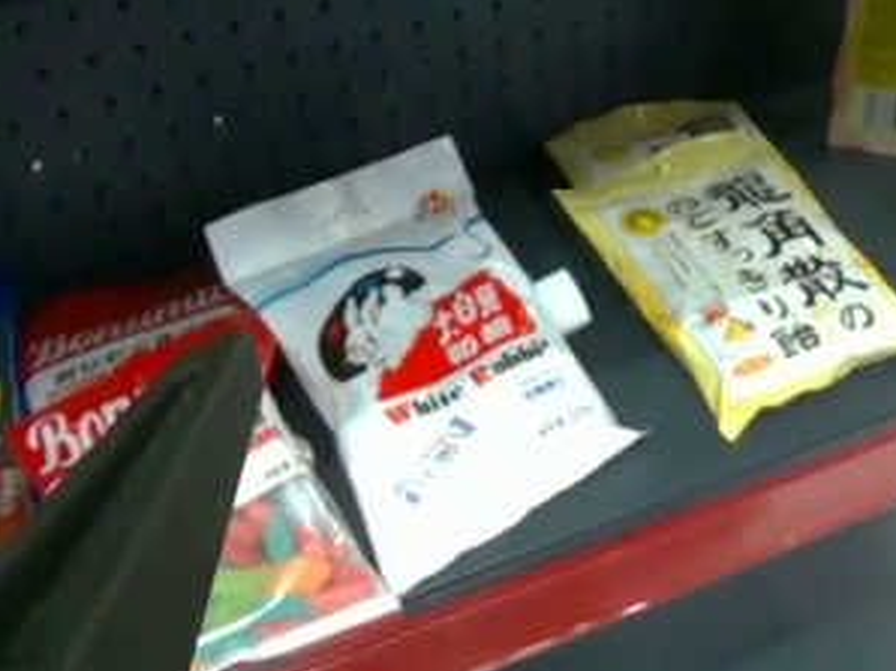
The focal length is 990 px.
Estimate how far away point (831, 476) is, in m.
0.488
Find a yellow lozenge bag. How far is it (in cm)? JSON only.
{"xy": [759, 290], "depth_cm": 51.6}
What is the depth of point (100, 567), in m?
0.087
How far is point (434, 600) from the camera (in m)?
0.434
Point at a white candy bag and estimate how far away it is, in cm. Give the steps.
Position in the image: (371, 263)
Edge pixels: (315, 404), (522, 275)
Span in pixels = √((522 − 315)² + (404 − 275)²) = 244 px
Real span ≈ 12.1 cm
Depth = focal length × real span / span in pixels = 990 × 12.1 / 244 = 49.1 cm
